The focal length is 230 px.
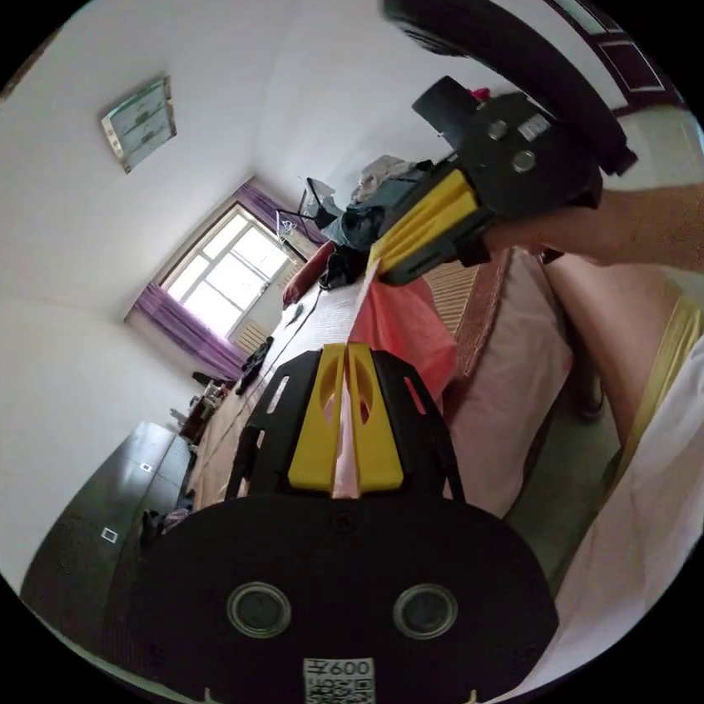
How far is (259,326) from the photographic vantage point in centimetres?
538.3

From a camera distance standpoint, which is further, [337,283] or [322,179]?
[322,179]

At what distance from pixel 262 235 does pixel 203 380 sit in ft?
12.679

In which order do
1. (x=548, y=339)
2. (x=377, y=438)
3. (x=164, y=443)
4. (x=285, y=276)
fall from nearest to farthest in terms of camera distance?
(x=377, y=438), (x=548, y=339), (x=164, y=443), (x=285, y=276)

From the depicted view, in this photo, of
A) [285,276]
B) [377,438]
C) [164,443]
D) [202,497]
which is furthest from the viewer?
[285,276]

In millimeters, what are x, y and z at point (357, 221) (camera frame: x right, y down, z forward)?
(32, -670, 1104)

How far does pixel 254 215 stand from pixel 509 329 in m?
6.472

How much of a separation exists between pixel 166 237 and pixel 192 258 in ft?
3.628

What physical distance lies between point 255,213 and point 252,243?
31.37 inches

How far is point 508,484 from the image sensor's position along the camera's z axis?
1.061 feet

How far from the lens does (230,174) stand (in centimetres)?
386.0

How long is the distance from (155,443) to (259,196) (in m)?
5.968

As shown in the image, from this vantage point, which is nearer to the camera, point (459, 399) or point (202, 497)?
point (459, 399)

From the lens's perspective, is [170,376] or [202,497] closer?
[202,497]

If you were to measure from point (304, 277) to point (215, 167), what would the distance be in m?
3.710

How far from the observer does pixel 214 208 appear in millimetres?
4450

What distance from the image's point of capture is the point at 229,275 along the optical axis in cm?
509.8

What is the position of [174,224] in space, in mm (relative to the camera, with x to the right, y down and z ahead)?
(-3582, -2575, 3496)

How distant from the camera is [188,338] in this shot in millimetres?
4550

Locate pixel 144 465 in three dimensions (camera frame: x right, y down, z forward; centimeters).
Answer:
(-190.8, 107.7, 150.2)

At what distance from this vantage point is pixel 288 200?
5231 mm

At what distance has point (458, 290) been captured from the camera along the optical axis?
527 millimetres

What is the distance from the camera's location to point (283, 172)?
437.9cm
